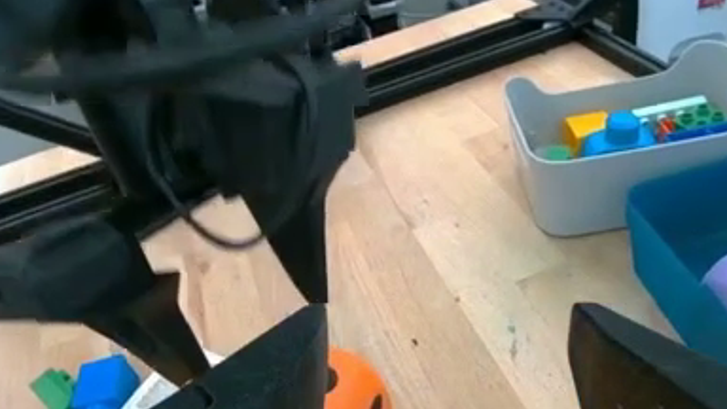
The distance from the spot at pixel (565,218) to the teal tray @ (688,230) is 9.0cm.
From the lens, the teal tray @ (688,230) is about 44.5cm away.
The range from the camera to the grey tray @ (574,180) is 44.2cm.
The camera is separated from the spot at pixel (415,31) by 84.6cm.
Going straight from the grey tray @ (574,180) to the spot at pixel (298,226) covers 23.4cm.
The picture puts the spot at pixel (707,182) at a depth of 42.7cm.
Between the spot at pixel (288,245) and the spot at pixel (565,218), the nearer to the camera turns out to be the spot at pixel (288,245).
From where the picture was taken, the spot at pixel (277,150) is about 22.0cm away.
